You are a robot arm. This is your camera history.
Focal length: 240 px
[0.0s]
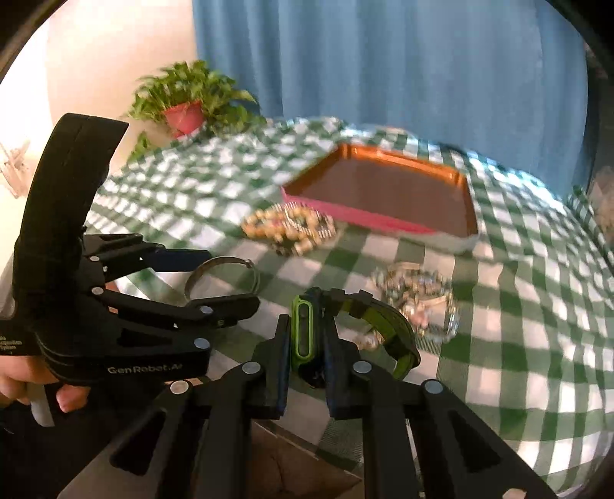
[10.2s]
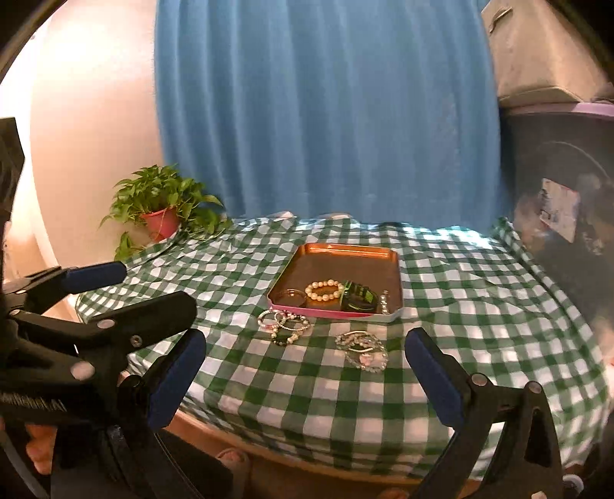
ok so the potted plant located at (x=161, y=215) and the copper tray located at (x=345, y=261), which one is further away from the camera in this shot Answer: the potted plant
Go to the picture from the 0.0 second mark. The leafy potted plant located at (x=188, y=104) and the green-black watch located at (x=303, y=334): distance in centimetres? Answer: 73.7 centimetres
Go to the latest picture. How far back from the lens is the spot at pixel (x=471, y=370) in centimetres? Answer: 24.8 centimetres
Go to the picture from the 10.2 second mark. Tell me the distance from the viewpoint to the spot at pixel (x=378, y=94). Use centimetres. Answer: 51.0 centimetres
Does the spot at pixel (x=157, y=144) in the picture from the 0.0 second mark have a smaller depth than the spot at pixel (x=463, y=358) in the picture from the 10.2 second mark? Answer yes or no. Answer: no
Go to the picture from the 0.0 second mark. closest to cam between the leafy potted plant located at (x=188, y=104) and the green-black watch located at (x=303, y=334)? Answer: the green-black watch
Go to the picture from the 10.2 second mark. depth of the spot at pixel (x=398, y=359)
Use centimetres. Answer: 30.0 centimetres
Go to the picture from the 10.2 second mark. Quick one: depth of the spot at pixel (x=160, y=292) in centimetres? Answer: 50.5 centimetres
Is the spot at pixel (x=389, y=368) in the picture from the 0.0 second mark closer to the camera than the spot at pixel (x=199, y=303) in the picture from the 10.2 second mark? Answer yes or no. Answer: yes
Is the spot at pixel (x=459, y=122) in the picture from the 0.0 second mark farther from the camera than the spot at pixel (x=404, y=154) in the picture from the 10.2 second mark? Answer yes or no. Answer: no
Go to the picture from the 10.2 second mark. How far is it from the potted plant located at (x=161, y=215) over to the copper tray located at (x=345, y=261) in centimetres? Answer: 62.0 centimetres
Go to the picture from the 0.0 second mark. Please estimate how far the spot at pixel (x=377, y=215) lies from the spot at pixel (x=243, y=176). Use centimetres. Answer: 24.3 centimetres
